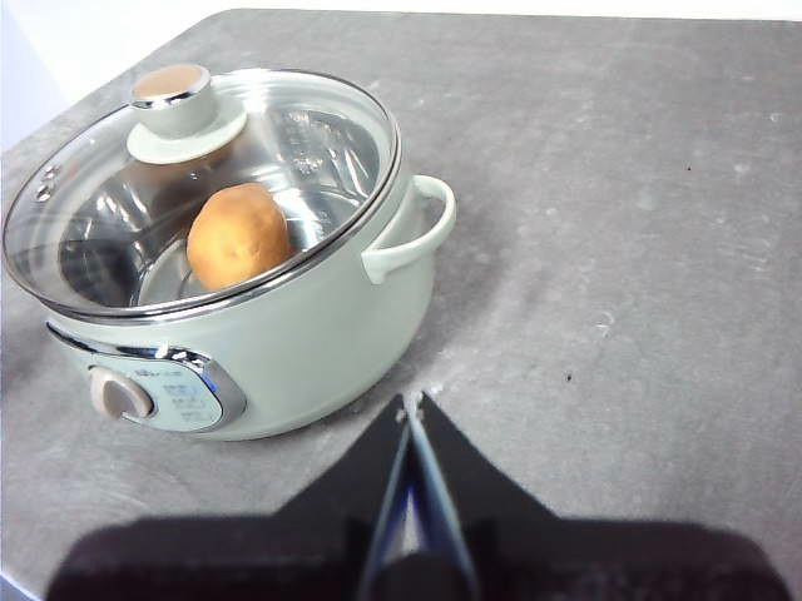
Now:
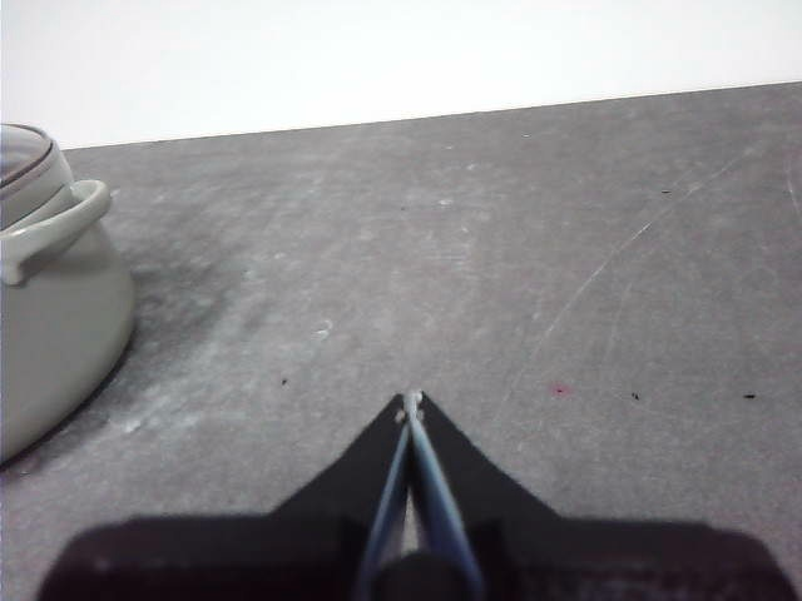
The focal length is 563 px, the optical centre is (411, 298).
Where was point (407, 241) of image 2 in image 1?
[695, 221]
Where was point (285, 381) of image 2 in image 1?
[569, 378]
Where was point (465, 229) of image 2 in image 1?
[766, 218]
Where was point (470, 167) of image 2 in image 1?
[773, 116]
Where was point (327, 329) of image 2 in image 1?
[608, 325]
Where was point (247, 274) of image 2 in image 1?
[520, 231]
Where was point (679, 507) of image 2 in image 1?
out of view
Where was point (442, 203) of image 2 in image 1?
[738, 170]
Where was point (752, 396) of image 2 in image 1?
out of view
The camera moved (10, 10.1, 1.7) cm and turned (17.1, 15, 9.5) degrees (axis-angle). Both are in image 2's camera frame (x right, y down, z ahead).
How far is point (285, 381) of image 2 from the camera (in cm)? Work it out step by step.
Same point in image 1: (569, 378)
Lens distortion: small
Without the rotation = (569, 378) rotated by (-17.1, -15, -9.5) degrees = (450, 538)
Shift in x = 450 - 285 = 165 px
Pixels from centre = 450 - 411 = 39 px
Depth = (focal length * move right - pixels from centre * move ahead) / shift = (563 * 10 - 39 * 1.7) / 165 = (5630 - 66.3) / 165 = 5563.7 / 165 = 33.7 cm
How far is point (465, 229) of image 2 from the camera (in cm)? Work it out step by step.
Same point in image 1: (766, 218)
Lens distortion: small
Without the rotation = (766, 218) rotated by (-17.1, -15, -9.5) degrees = (581, 347)
Shift in y = 347 - 229 = 118 px
Pixels from centre = 347 - 298 = 49 px
Depth = (focal length * move down - pixels from centre * move ahead) / shift = (563 * 10.1 - 49 * 1.7) / 118 = (5686.3 - 83.3) / 118 = 5603 / 118 = 47.5 cm
